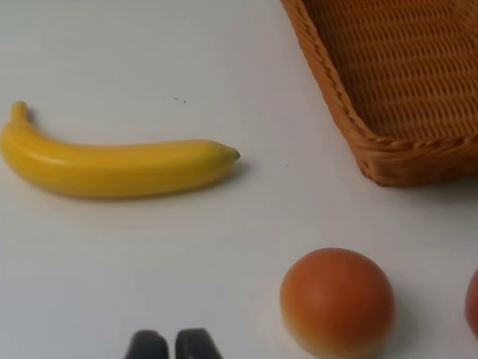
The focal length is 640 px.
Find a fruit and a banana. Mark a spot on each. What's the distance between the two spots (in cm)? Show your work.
Fruit: at (336, 302), depth ≈ 36.9 cm
Banana: at (113, 163), depth ≈ 45.6 cm
Difference across the image ≈ 15.8 cm
Depth difference = 45.6 − 36.9 = 8.7 cm
Distance = √(difference across the image² + depth difference²) = √(15.8² + 8.7²) = 18.0 cm
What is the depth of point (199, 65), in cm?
56.5
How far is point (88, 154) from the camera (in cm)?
46.1
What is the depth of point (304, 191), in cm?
47.6
